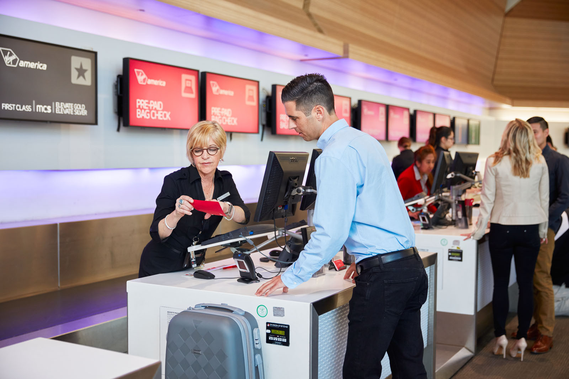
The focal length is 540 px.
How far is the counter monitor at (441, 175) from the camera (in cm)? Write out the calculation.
Edge pixels: (447, 151), (433, 194)
Actual size: about 37.1 cm
Size in the image = sqrt((447 - 433)^2 + (194 - 151)^2) = 45 px
Distance from the camera = focal length * actual size / size in the image = 540 * 37.1 / 45 = 445.2 cm
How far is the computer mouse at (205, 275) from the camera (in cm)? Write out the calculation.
Edge pixels: (193, 273), (215, 276)
Actual size: about 9.9 cm
Size in the image = sqrt((215 - 193)^2 + (276 - 273)^2) = 22 px
Distance from the camera = focal length * actual size / size in the image = 540 * 9.9 / 22 = 243.0 cm
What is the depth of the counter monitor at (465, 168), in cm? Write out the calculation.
Edge pixels: (460, 151), (460, 184)
Actual size: about 28.0 cm
Size in the image = 184 - 151 = 33 px
Distance from the camera = focal length * actual size / size in the image = 540 * 28.0 / 33 = 458.2 cm
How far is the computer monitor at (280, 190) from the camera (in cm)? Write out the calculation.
Edge pixels: (291, 151), (275, 218)
Actual size: about 29.5 cm
Size in the image = sqrt((291 - 275)^2 + (218 - 151)^2) = 69 px
Distance from the camera = focal length * actual size / size in the image = 540 * 29.5 / 69 = 230.9 cm
